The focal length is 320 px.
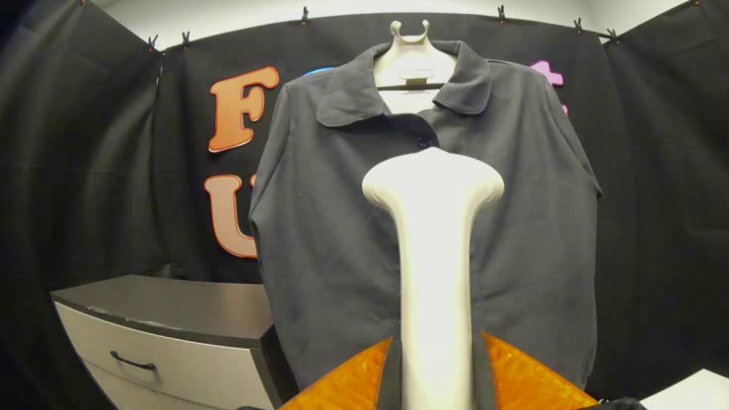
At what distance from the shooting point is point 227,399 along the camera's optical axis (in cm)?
36.0

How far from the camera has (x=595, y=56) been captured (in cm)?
103.6

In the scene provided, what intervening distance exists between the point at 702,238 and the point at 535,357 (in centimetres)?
101.5

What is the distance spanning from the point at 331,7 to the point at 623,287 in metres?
2.047

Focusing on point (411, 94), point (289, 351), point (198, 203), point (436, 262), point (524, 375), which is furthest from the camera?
point (198, 203)

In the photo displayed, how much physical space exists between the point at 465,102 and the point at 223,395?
586 mm

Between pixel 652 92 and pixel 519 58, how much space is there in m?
0.613

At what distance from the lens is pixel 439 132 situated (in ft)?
1.254

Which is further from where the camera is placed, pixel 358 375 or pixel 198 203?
pixel 198 203

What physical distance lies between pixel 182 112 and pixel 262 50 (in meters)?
0.418

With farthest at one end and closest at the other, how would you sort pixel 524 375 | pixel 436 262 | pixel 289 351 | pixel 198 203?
pixel 198 203, pixel 289 351, pixel 436 262, pixel 524 375

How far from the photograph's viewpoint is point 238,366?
0.356 meters

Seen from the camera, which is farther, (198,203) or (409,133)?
(198,203)

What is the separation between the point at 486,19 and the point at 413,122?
115.0cm

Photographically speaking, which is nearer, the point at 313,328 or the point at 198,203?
the point at 313,328

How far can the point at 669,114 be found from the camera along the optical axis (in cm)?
78.7

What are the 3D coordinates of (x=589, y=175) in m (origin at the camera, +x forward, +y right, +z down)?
(0.331, 0.277, -0.043)

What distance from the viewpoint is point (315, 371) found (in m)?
0.336

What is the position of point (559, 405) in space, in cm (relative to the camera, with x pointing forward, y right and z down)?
(6.7, 5.5, 7.2)

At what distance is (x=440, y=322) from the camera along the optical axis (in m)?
0.128

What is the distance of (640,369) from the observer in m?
0.796

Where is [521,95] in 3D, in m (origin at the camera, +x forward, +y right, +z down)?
(0.396, 0.215, -0.183)

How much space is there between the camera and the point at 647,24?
78.9 cm
